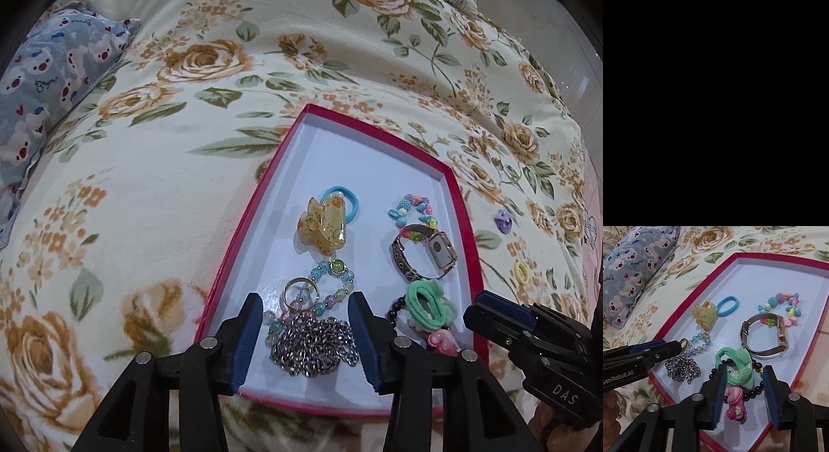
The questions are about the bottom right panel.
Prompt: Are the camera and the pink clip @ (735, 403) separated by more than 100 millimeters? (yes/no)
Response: Yes

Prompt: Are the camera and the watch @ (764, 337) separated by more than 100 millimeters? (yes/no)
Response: Yes

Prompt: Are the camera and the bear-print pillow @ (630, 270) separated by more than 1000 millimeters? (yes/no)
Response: No

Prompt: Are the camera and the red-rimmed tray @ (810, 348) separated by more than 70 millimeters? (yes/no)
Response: Yes

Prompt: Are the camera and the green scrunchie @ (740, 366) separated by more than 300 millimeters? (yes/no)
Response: No

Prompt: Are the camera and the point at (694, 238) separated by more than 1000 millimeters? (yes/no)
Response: No

